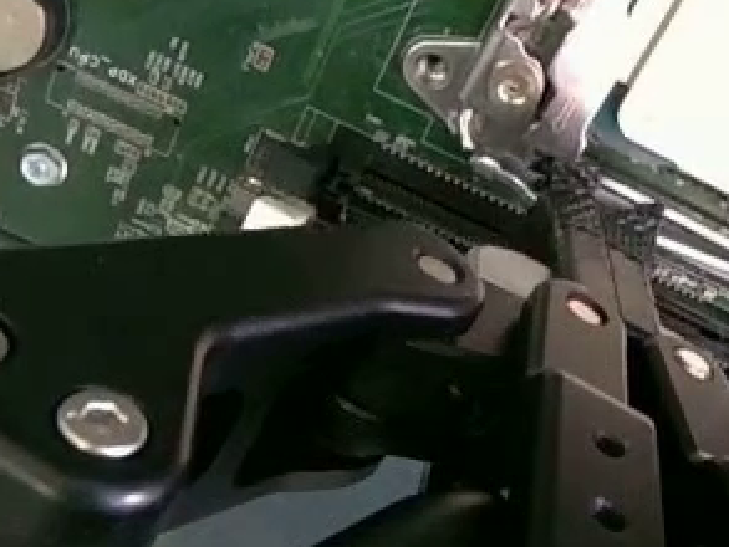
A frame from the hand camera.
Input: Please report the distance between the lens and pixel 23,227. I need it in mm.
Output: About 186 millimetres.
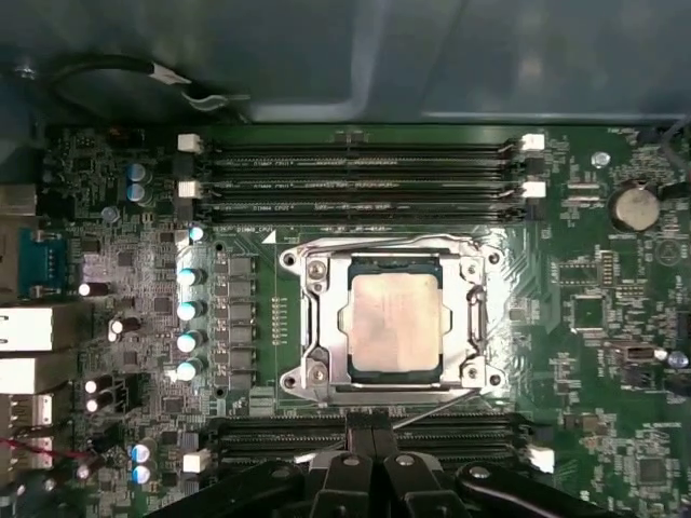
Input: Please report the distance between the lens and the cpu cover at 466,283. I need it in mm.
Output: About 193 millimetres.
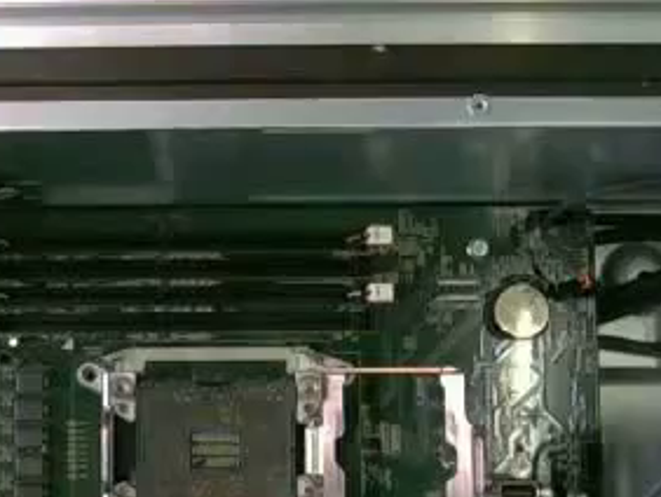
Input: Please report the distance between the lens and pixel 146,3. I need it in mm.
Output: About 377 millimetres.
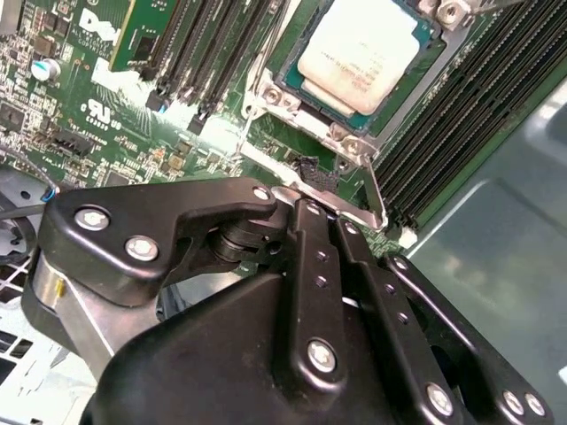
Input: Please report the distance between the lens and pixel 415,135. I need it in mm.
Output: About 176 millimetres.
